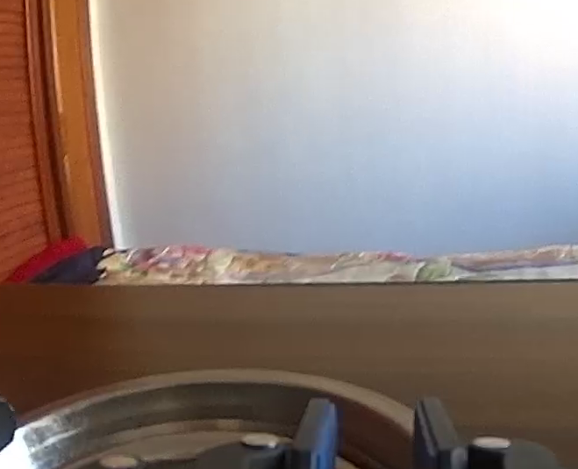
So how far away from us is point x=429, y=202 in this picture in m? Roughly 2.07m
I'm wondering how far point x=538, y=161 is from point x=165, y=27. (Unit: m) Roughly 1.37m
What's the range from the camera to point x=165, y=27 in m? Roughly 2.24m
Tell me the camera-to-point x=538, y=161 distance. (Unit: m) Roughly 1.93m
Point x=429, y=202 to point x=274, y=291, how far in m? Roughly 1.65m
